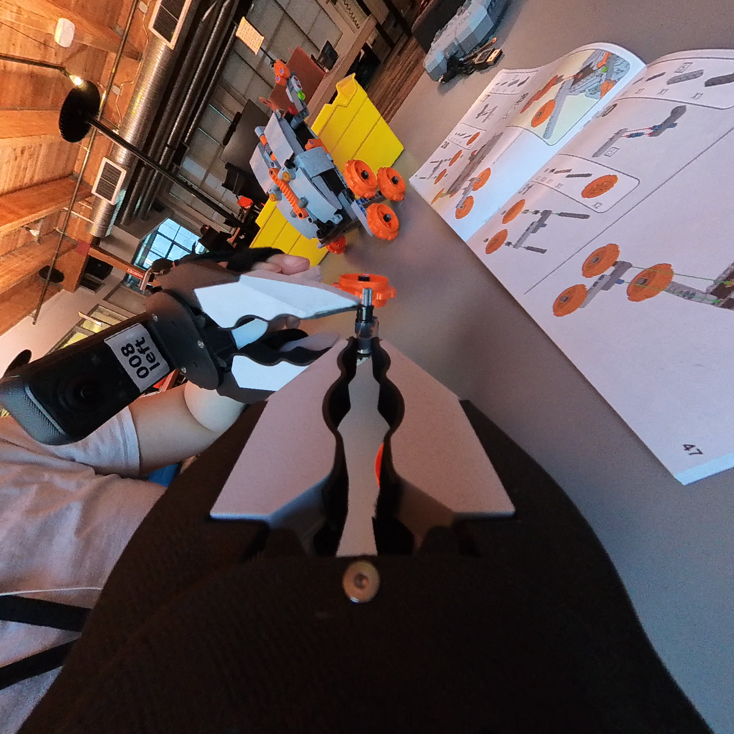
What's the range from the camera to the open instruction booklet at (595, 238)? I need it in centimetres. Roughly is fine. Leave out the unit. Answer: 15
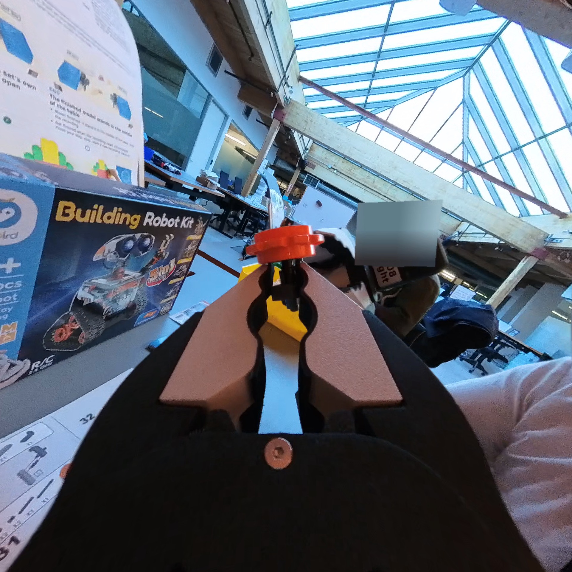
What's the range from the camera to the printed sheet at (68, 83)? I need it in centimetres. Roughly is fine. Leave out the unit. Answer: 29
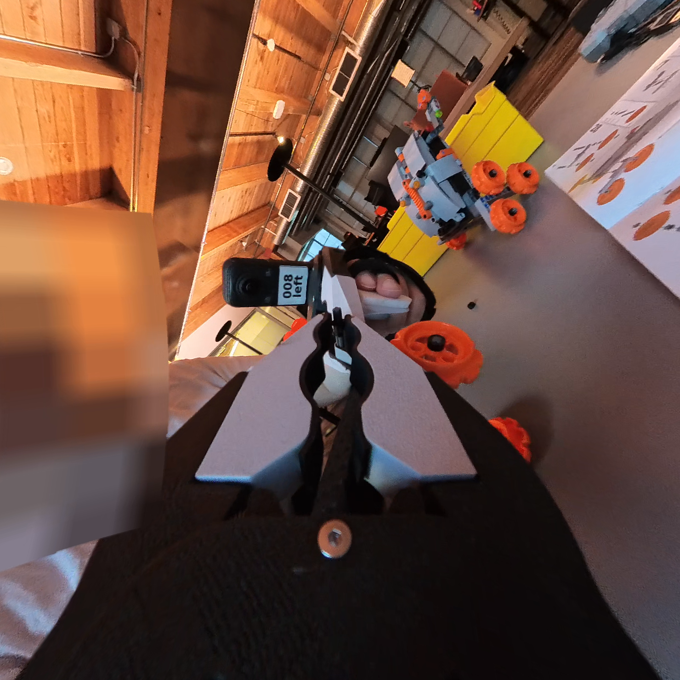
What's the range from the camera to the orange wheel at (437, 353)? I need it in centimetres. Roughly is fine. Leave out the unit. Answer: 13
